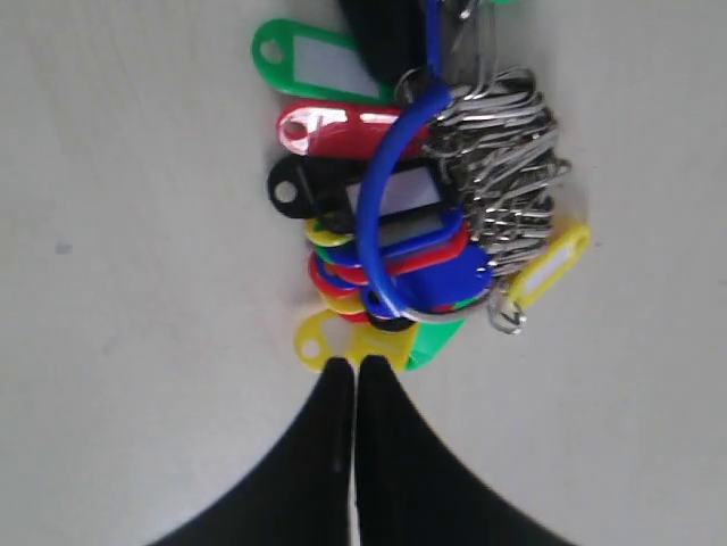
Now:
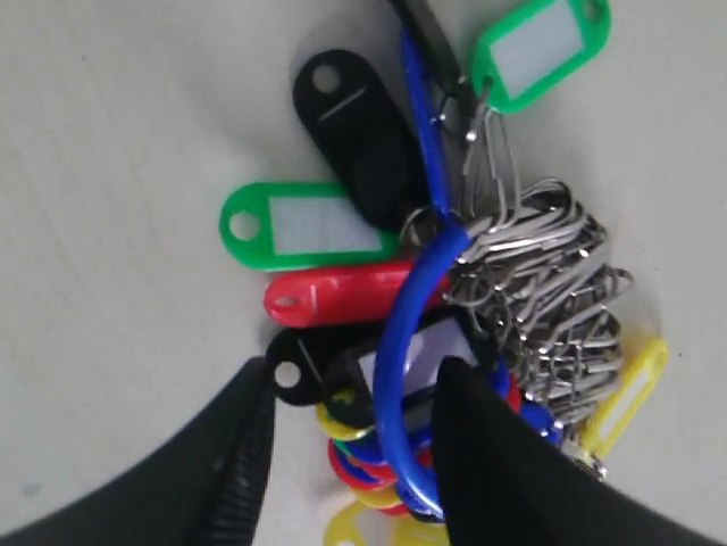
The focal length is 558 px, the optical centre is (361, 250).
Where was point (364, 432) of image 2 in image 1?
[344, 240]
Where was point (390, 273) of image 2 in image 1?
[381, 116]
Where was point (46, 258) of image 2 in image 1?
[105, 52]
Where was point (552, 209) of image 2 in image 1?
[518, 93]
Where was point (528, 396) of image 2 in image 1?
[473, 239]
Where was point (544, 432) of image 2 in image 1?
[480, 268]
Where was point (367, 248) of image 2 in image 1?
[367, 93]
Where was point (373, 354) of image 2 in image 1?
[358, 184]
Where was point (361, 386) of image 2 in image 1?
[346, 207]
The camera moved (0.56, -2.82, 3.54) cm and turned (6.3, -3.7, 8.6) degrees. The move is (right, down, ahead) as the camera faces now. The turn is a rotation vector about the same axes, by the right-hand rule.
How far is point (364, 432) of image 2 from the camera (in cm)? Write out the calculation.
In image 1: (344, 240)
Lens distortion: small
Corrected for the turn = (344, 240) rotated by (-6.3, 3.7, -8.6) degrees = (383, 301)
Disparity in y = 301 - 432 = -131 px
Pixels from centre = 301 - 250 = 51 px
Depth = (focal length × move down - pixels from centre × move ahead) / disparity = (558 × (-2.82) - 51 × 3.54) / (-131) = (-1573.56 - 180.54) / (-131) = -1754.1 / (-131) = 13.4 cm
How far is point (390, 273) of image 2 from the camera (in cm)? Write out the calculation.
In image 1: (381, 116)
Lens distortion: small
Corrected for the turn = (381, 116) rotated by (-6.3, 3.7, -8.6) degrees = (401, 175)
Disparity in y = 175 - 273 = -98 px
Pixels from centre = 175 - 250 = -75 px
Depth = (focal length × move down - pixels from centre × move ahead) / disparity = (558 × (-2.82) - (-75) × 3.54) / (-98) = (-1573.56 - (-265.5)) / (-98) = -1308.06 / (-98) = 13.3 cm
